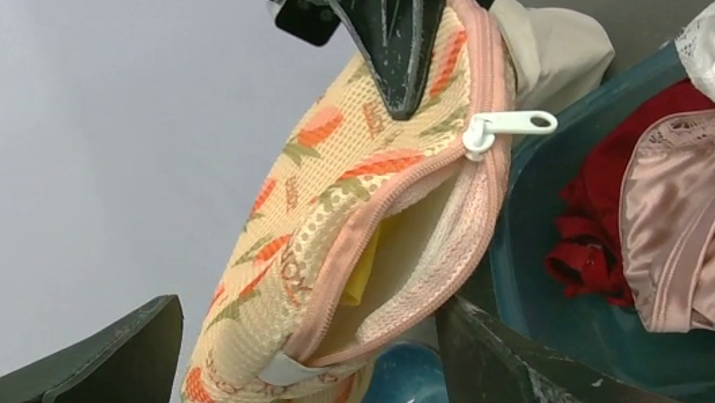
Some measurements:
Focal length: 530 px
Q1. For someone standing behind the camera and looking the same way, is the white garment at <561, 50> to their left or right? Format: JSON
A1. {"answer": "right"}

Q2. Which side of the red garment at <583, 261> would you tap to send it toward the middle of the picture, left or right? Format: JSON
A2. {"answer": "right"}

